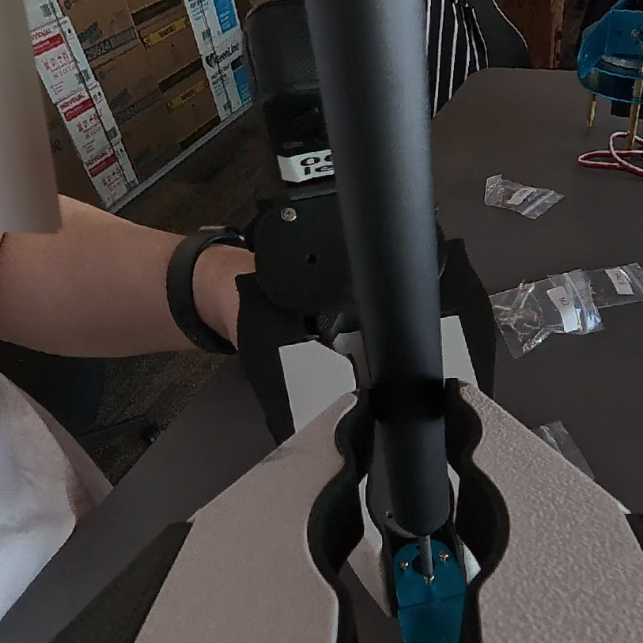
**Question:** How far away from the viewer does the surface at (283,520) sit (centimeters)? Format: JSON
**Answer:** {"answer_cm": 9.3}

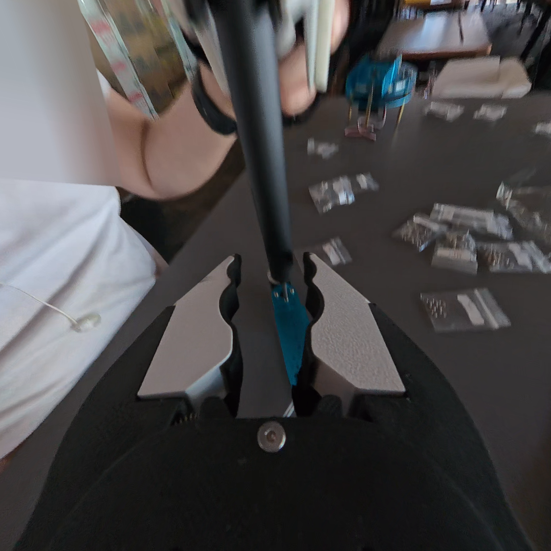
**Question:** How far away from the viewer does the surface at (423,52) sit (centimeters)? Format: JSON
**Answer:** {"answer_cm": 167.1}

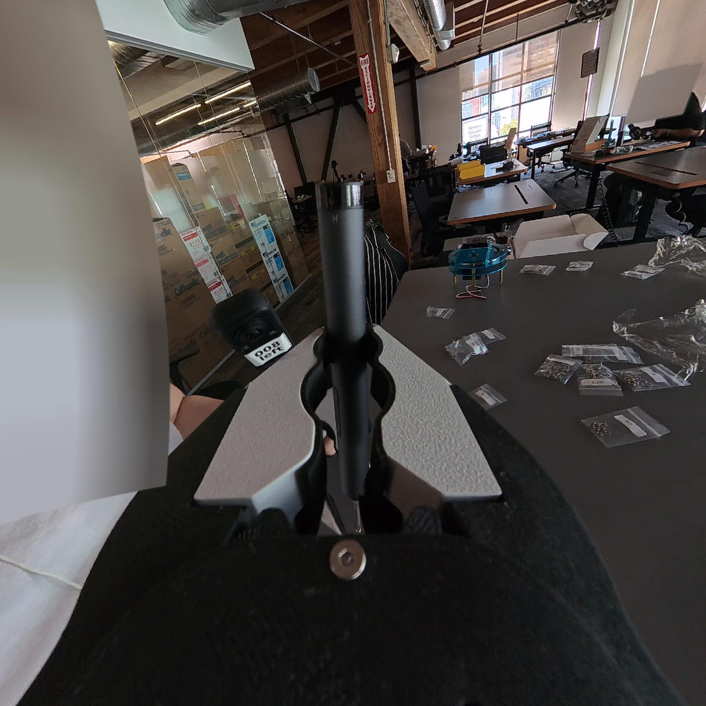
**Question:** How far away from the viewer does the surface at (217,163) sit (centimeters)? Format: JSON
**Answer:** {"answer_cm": 291.4}

